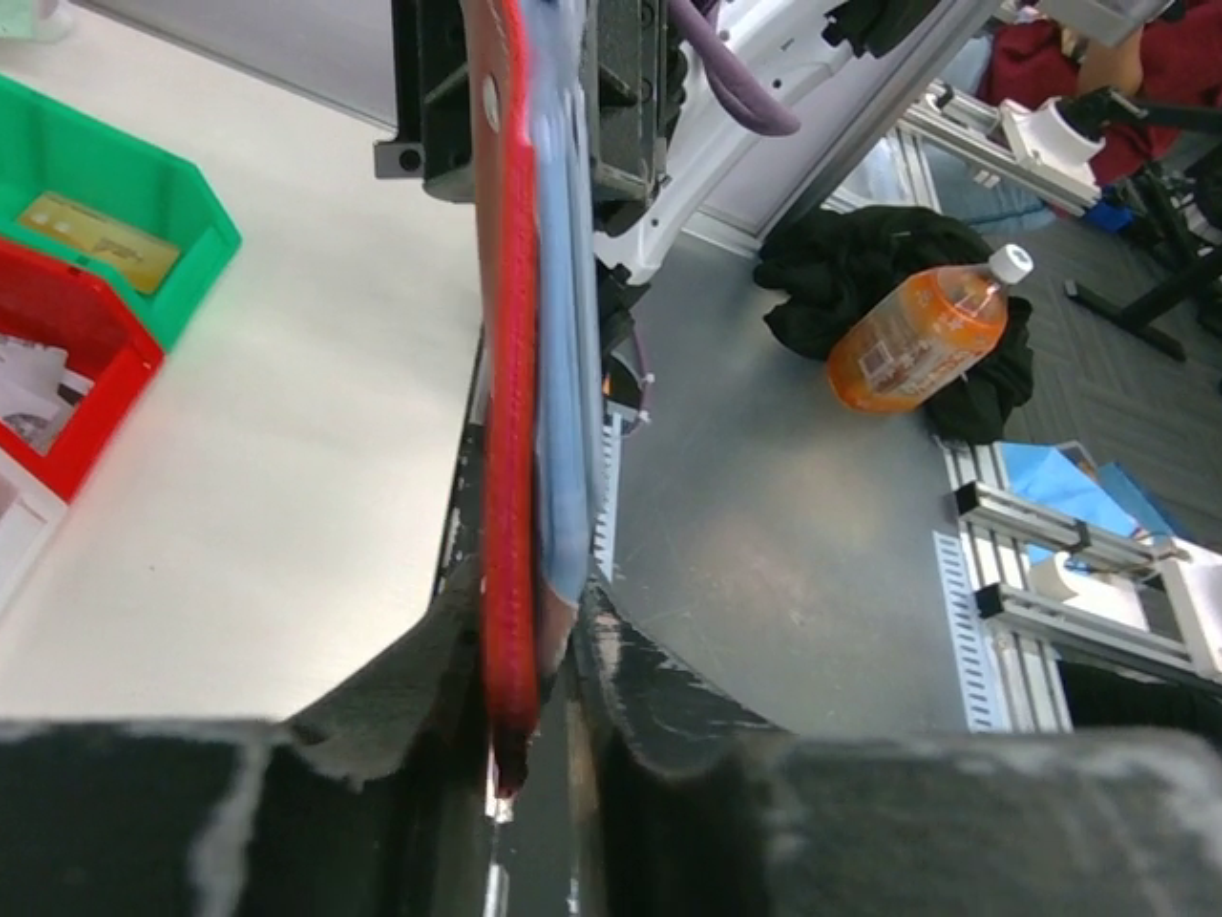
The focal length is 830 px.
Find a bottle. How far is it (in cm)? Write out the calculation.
Location: (932, 325)
Edges: (840, 399), (1027, 254)
Size in the image = √((1027 − 840)² + (399 − 254)²) = 237 px
Physical size ≈ 20.5 cm
Distance from the camera = focal length × physical size / size in the image = 830 × 20.5 / 237 = 71.8 cm
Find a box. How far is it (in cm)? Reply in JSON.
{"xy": [4, 148], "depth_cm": 55.9}
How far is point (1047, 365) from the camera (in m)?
2.76
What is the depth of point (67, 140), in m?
0.56
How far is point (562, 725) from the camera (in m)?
0.55
